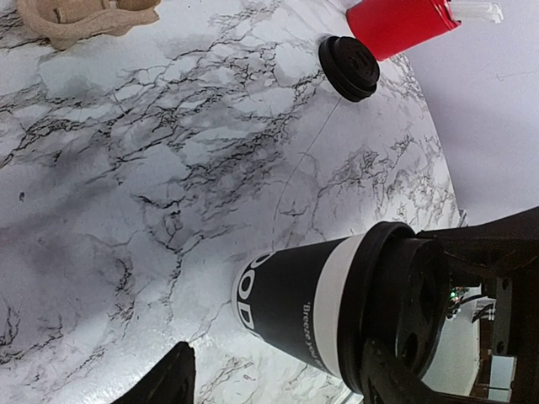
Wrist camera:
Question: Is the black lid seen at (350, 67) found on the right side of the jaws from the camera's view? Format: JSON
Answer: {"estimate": true}

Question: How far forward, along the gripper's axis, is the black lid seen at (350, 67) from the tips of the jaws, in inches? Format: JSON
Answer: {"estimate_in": 10.5}

